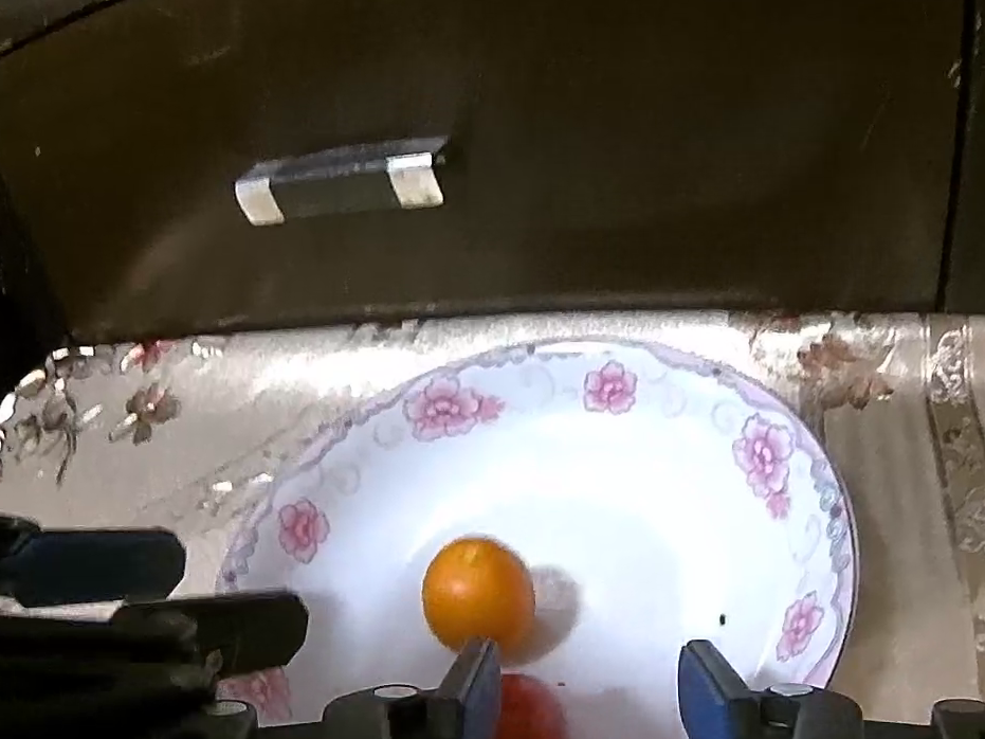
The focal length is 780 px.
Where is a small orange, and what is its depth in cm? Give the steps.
Position in the image: (478, 592)
Opposite edges: (422, 587), (534, 602)
Apparent span = √((534 − 422)² + (602 − 587)²) = 113 px
Real span ≈ 3.0 cm
Distance = focal length × real span / apparent span = 780 × 3.0 / 113 = 20.7 cm
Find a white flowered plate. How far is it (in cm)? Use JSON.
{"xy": [667, 502], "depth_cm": 23.2}
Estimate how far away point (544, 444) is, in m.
0.255
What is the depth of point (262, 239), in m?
0.303
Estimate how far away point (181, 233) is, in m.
0.308
